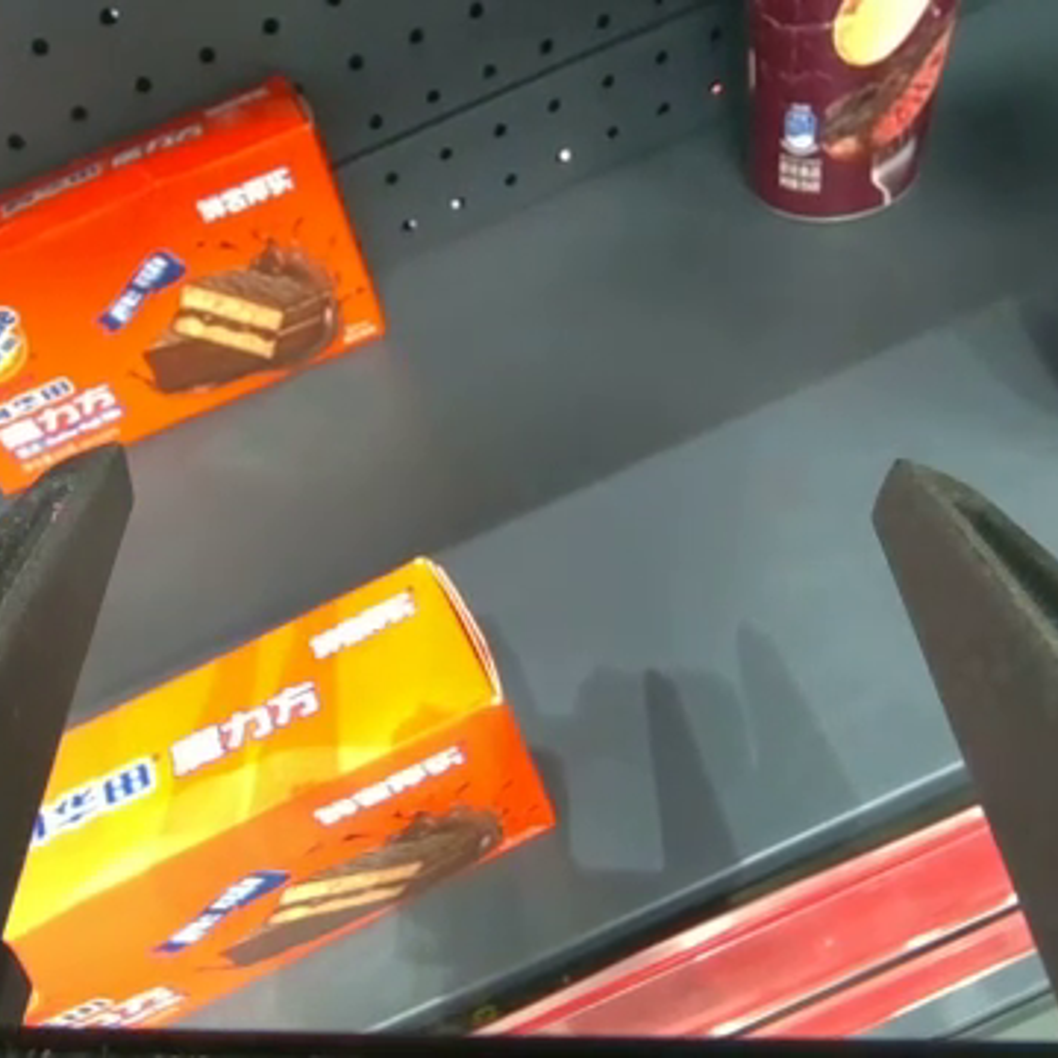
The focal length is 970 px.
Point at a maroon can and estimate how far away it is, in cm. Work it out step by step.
Pixel: (847, 57)
Edge pixels: (750, 110), (930, 110)
Span in the image = 930 - 750 = 180 px
Real span: about 6.4 cm
Distance from the camera = focal length * real span / span in the image = 970 * 6.4 / 180 = 34.5 cm
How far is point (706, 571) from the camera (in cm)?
32.1
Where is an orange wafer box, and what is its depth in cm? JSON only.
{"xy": [304, 780], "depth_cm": 19.8}
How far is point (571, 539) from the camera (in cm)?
33.9
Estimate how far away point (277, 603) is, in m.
0.352
